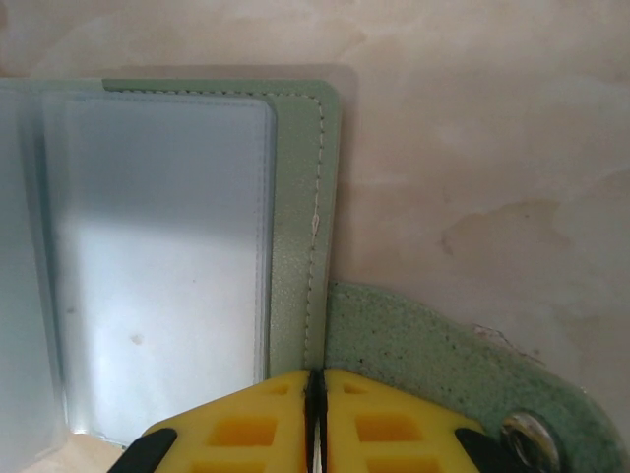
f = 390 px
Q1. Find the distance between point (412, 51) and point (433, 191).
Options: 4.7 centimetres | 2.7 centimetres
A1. 2.7 centimetres

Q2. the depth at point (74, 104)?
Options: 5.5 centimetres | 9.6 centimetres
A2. 9.6 centimetres

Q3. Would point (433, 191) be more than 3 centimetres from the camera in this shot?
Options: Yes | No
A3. Yes

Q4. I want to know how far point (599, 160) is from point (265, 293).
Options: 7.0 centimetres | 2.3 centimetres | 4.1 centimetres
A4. 7.0 centimetres

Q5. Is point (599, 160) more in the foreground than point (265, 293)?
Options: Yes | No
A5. Yes

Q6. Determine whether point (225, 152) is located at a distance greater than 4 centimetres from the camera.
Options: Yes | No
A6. Yes

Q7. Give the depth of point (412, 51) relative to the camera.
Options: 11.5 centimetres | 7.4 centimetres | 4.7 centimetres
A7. 7.4 centimetres

